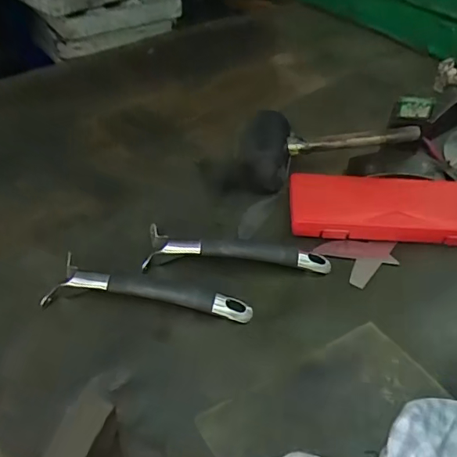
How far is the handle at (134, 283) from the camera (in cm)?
50.3
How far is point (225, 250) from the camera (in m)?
0.544
